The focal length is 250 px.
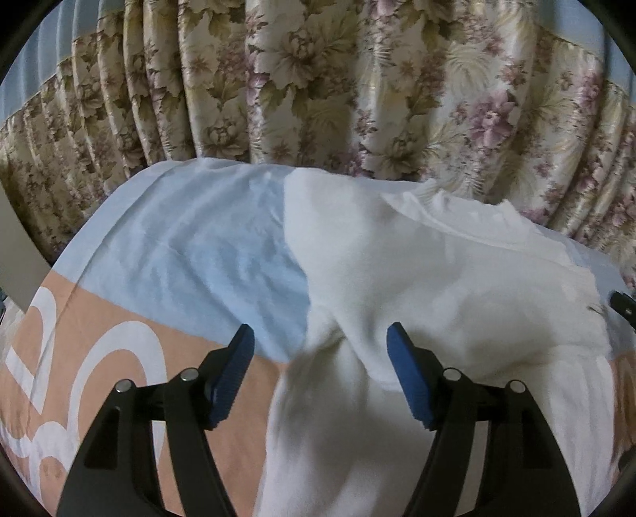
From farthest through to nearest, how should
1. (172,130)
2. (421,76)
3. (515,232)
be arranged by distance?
(172,130) → (421,76) → (515,232)

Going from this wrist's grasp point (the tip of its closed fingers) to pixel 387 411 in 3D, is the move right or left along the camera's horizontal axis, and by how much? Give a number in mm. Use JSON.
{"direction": "right", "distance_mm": 39}

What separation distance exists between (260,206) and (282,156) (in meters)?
0.260

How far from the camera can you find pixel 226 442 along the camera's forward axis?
10.2 cm

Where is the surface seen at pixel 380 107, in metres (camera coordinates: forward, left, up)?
(0.366, -0.111, 0.274)

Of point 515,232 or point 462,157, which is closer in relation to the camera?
point 515,232

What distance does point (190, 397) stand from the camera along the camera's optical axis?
61mm

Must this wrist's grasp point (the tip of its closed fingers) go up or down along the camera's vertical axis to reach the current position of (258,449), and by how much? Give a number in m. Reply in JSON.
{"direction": "down", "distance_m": 0.069}

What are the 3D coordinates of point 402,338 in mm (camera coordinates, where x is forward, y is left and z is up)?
(98, -36, -33)

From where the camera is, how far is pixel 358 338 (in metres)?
0.131

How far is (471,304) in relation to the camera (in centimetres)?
15.7

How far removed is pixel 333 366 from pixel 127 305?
0.166 m

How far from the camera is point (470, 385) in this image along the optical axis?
0.064 meters

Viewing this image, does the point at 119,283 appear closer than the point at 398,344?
No

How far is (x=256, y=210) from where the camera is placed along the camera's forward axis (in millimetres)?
229

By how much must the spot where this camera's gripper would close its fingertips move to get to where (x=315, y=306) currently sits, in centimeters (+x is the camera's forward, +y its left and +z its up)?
(1.8, 0.1, 0.7)

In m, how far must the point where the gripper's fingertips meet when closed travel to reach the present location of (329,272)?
0.032

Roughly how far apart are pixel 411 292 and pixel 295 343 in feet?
0.267

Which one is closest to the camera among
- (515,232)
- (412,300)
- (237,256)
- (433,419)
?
(433,419)

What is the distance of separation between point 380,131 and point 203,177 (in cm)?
32.8

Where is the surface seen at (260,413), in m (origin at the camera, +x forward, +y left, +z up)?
(0.117, 0.033, -0.086)

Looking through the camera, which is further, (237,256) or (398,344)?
(237,256)

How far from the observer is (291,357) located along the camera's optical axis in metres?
0.142

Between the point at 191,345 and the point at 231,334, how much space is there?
0.030 metres

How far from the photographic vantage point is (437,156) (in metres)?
0.454

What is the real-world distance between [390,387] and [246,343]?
85 mm

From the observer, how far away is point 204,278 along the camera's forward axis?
0.176 metres
